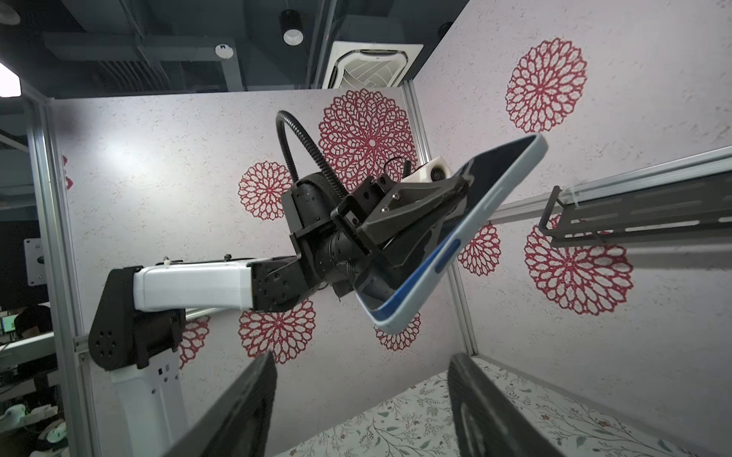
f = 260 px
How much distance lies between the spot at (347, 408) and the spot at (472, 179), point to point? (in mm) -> 798 mm.
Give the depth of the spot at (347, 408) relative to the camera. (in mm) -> 754 mm.
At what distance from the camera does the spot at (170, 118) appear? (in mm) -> 722 mm.
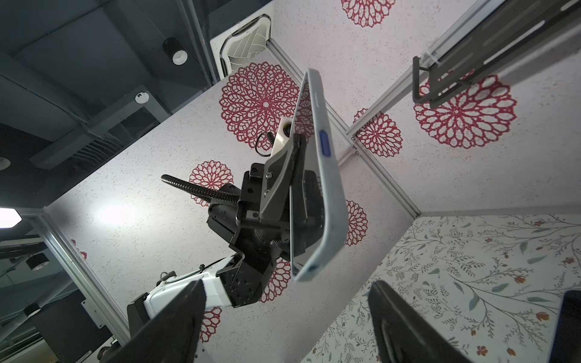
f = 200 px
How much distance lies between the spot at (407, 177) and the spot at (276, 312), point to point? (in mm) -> 683 mm.
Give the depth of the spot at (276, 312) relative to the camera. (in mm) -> 735 mm.
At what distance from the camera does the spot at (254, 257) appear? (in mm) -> 293 mm.
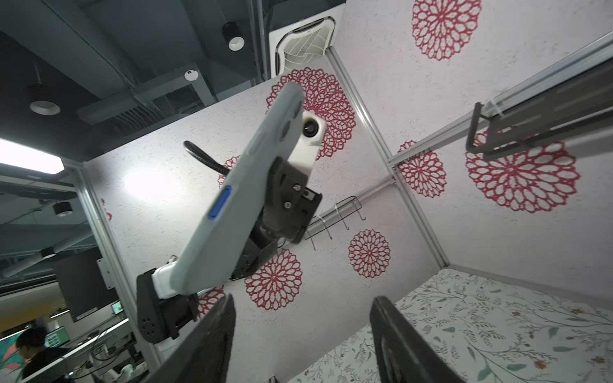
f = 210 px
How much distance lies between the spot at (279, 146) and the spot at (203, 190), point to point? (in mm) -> 726 mm.
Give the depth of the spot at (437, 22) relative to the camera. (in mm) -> 504 mm.
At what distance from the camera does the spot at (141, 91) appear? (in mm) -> 2385 mm.
